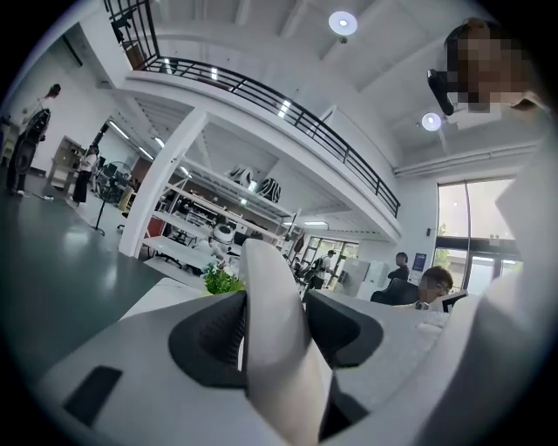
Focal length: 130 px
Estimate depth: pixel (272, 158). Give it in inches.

100.3 inches

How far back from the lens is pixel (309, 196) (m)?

3.415 meters

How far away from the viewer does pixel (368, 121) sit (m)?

2.780 meters

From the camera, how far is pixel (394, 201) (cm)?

320.6 centimeters

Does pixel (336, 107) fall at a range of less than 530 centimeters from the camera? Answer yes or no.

Yes

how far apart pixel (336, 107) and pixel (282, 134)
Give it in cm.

241.4 centimeters

